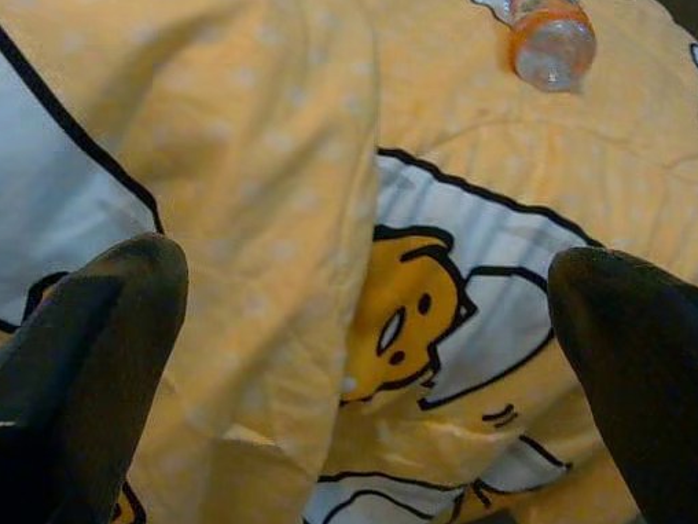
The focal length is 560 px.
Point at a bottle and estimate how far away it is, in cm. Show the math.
Location: (553, 51)
Edge pixels: (511, 22), (588, 19)
Span in pixels = √((588 − 511)² + (22 − 19)²) = 77 px
True span ≈ 5.4 cm
Distance from the camera = focal length × true span / span in pixels = 560 × 5.4 / 77 = 39.3 cm
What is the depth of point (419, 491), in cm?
43.1
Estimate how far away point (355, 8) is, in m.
0.314
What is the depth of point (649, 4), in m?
0.660
